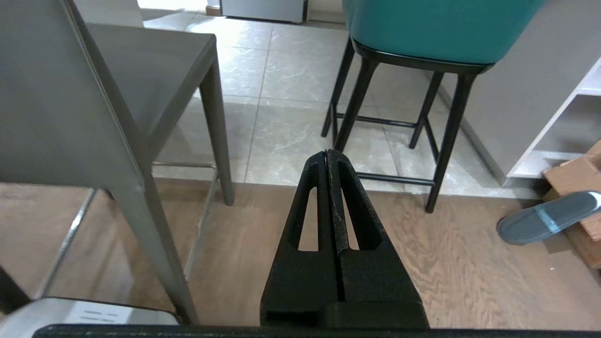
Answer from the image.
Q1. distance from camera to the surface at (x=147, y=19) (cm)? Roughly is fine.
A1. 215 cm.

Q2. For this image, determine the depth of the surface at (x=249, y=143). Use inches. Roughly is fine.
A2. 50 in.

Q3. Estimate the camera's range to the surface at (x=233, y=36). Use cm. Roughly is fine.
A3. 209 cm.

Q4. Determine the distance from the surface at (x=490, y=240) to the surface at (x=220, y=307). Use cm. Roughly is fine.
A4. 90 cm.

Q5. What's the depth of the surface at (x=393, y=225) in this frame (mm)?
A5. 1043 mm.

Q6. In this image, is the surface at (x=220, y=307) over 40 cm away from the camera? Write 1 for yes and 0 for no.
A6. 1

